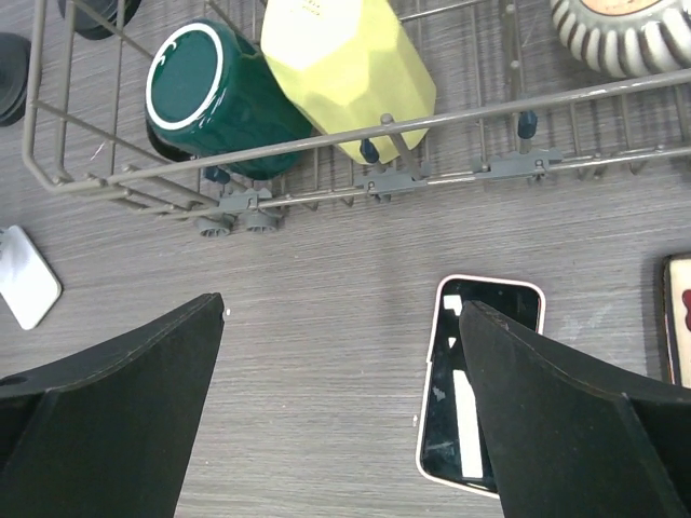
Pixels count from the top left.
distance from camera to point [177, 469]? Answer: 11.3 cm
Which has the lower depth value, point [526, 190] or point [83, 358]? Answer: Point [83, 358]
how far away is point [278, 51] from the camera in this shot Answer: 21.8 cm
Estimate how far from the lens point [213, 109] is. Answer: 25.2 cm
